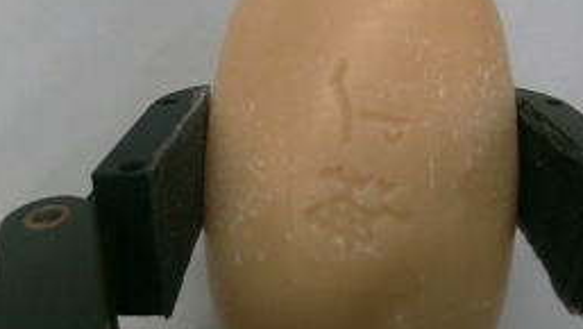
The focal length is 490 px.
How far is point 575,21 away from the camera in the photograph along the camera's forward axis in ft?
0.430

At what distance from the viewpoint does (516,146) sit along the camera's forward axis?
9.2 centimetres

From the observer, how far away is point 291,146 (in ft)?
0.274

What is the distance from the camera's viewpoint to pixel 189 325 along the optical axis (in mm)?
126

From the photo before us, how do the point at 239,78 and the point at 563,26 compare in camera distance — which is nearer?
the point at 239,78

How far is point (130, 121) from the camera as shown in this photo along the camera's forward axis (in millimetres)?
135

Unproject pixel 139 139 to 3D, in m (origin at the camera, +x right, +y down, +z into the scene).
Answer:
(-0.025, -0.004, 0.083)

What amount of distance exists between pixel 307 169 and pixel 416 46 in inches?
1.14

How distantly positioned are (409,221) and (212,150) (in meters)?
0.039

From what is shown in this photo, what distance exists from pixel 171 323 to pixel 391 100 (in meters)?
0.081

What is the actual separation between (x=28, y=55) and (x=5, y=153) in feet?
0.091

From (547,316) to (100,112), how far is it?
0.128 metres

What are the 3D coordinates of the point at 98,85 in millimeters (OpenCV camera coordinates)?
(-53, -22, 138)

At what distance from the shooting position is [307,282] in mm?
81

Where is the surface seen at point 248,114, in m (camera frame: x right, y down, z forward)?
(-0.008, -0.009, 0.089)

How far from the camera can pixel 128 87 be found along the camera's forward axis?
0.137 metres

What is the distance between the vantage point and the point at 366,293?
8.0 centimetres

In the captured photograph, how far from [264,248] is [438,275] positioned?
2.9 centimetres

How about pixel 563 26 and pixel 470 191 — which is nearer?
pixel 470 191

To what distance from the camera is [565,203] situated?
79 mm

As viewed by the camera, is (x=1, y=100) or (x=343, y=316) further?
(x=1, y=100)
